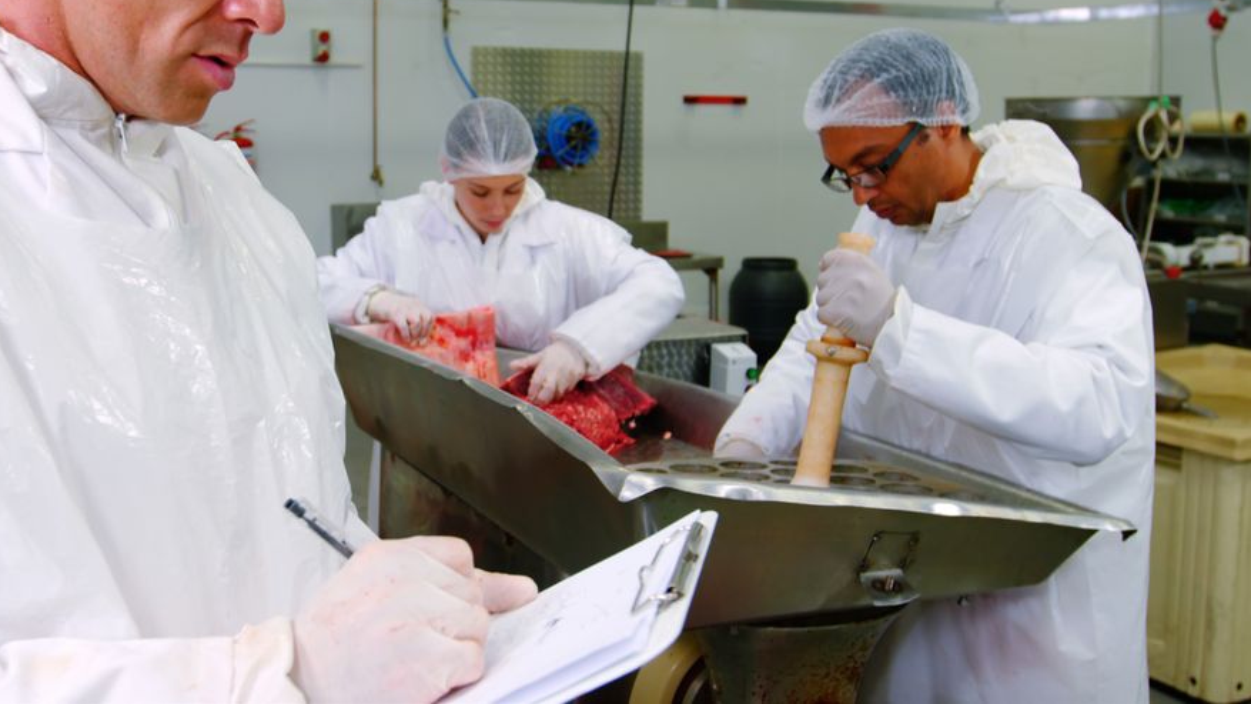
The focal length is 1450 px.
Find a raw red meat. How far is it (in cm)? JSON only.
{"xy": [454, 342], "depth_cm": 262.6}
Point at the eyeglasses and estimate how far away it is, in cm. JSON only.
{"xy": [870, 173], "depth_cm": 215.2}
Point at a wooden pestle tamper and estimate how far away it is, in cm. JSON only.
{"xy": [829, 390], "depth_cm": 188.6}
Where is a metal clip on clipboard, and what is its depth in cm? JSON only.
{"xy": [679, 573], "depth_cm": 110.3}
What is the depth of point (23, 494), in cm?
116.8
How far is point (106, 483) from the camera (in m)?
1.225
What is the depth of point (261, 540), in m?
1.314
